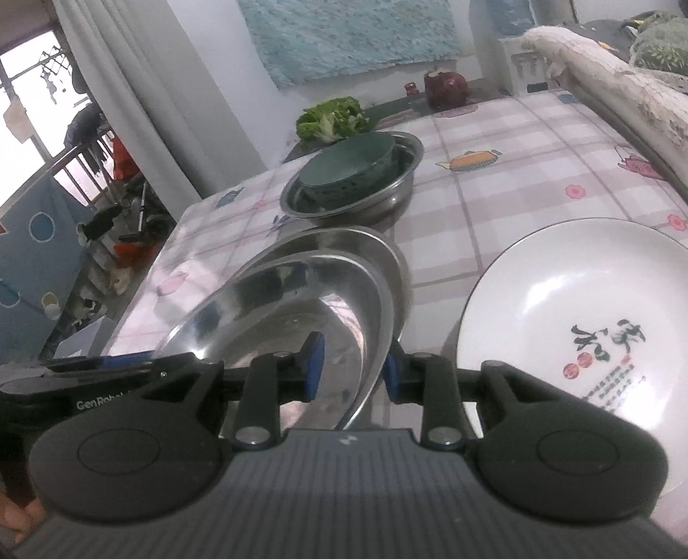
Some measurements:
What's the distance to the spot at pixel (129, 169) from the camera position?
179.1 centimeters
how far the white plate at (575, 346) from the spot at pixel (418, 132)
40.2 centimeters
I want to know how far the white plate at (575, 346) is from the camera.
16.4 centimeters
